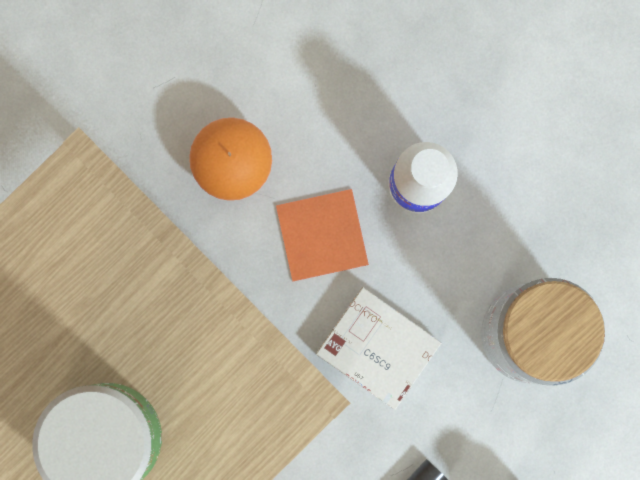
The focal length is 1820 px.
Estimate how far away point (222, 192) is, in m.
1.51
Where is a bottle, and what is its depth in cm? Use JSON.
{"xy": [422, 177], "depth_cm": 143.3}
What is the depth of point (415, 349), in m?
1.53
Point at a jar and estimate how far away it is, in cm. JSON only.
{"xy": [543, 332], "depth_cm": 141.4}
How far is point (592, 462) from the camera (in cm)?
155.5
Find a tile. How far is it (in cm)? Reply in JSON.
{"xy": [322, 235], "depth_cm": 155.9}
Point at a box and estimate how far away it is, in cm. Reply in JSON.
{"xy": [378, 348], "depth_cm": 153.2}
